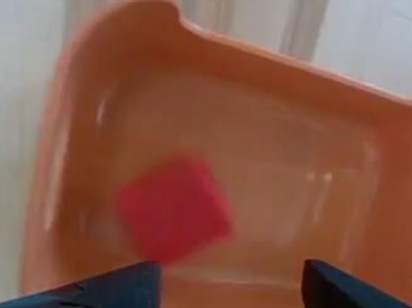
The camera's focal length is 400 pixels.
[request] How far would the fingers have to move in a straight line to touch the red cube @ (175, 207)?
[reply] That's about 0.063 m.
